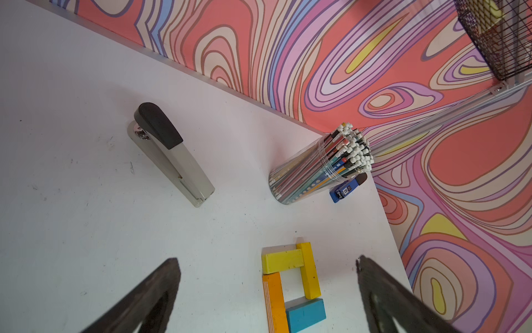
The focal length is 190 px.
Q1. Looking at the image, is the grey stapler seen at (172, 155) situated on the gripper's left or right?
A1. Confirmed: left.

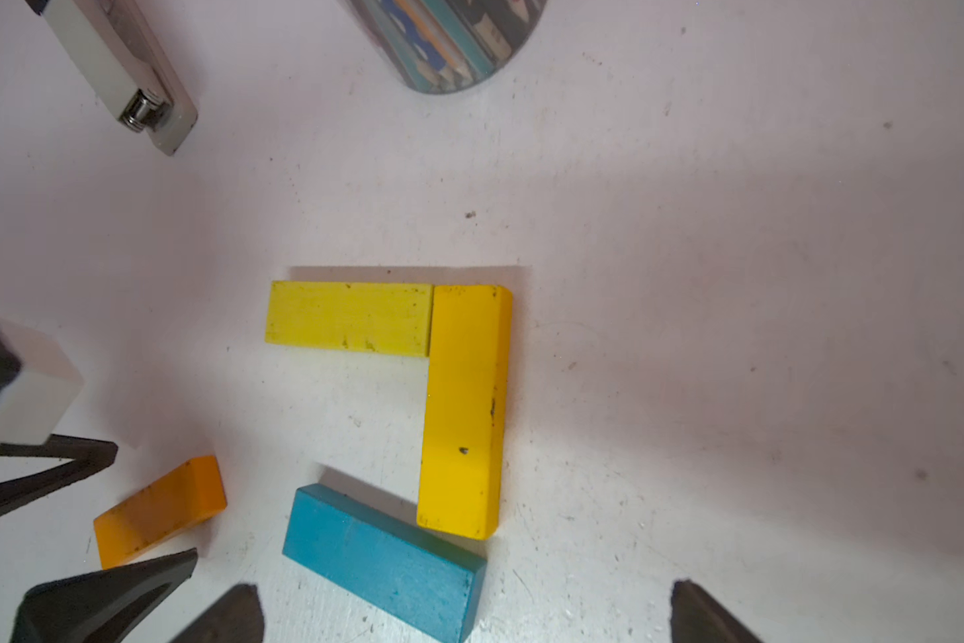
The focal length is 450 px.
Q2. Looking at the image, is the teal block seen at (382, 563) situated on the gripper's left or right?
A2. Confirmed: left.

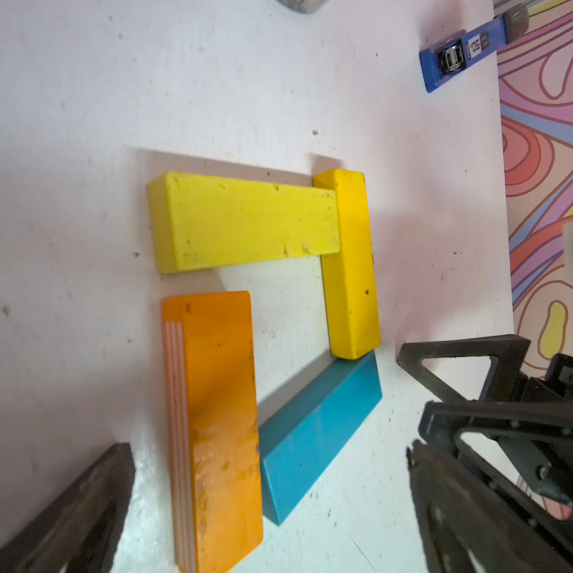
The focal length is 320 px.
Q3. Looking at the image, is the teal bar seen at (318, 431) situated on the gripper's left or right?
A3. Confirmed: right.

